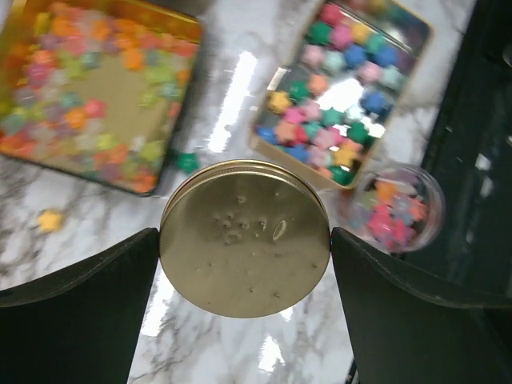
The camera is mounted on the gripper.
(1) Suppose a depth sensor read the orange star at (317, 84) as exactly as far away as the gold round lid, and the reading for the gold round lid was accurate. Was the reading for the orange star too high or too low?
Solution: too low
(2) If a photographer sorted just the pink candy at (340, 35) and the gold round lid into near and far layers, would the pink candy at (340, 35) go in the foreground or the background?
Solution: the background
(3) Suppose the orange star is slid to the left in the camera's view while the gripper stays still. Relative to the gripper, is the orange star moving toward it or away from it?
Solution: toward it
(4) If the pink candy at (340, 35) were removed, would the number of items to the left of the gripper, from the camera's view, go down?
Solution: no
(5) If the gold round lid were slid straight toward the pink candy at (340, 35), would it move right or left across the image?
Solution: right
